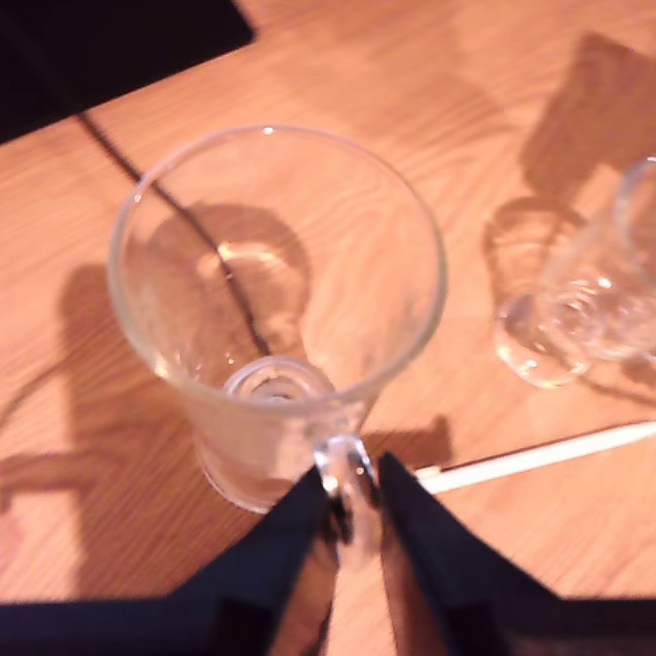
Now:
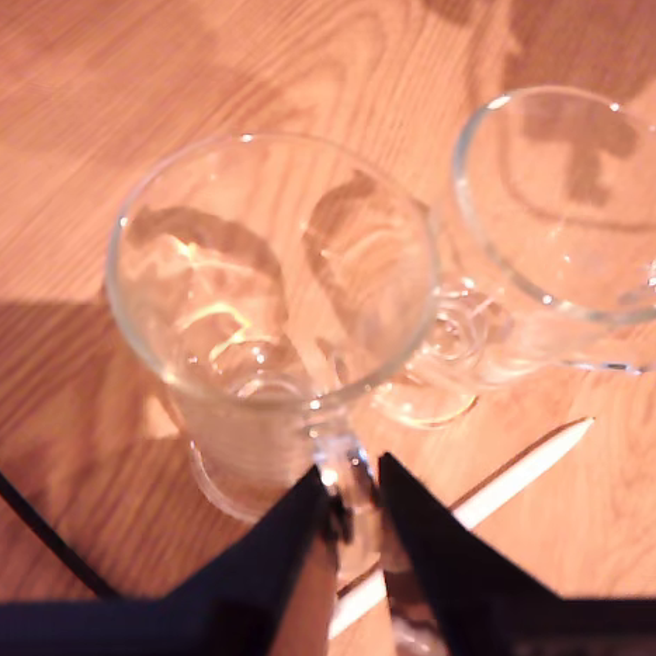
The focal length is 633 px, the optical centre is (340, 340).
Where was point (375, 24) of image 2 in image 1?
[590, 74]
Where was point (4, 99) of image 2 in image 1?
[308, 68]
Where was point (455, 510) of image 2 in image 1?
[541, 447]
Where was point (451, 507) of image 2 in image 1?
[538, 445]
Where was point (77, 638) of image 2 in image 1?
on the gripper
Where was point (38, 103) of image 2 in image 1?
[329, 77]
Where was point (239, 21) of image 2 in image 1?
[485, 48]
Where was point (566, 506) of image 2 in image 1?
[628, 477]
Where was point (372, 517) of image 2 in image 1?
moved
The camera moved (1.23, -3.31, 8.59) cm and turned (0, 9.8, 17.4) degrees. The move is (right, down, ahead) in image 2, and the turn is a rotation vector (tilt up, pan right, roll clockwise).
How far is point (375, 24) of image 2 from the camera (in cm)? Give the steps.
Same point in image 1: (590, 74)
Lens distortion: small
With the camera's turn undone = (590, 74) rotated by (0, -9.8, -17.4) degrees = (388, 40)
Shift in y = 40 - 24 = 16 px
Pixels from centre = 40 - 340 = -300 px
Depth = (focal length * move down - pixels from centre * move ahead) / shift = (633 * (-3.31) - (-300) * 8.59) / 16 = (-2095.23 - (-2577)) / 16 = 481.77 / 16 = 30.1 cm
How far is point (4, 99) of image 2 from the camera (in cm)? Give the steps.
Same point in image 1: (308, 68)
Lens distortion: small
With the camera's turn undone = (308, 68) rotated by (0, -9.8, -17.4) degrees = (115, 98)
Shift in x = 115 - 4 = 111 px
Pixels from centre = 115 - 340 = -225 px
Depth = (focal length * move right - pixels from centre * move ahead) / shift = (633 * 1.23 - (-225) * 8.59) / 111 = (778.59 - (-1932.75)) / 111 = 2711.34 / 111 = 24.4 cm
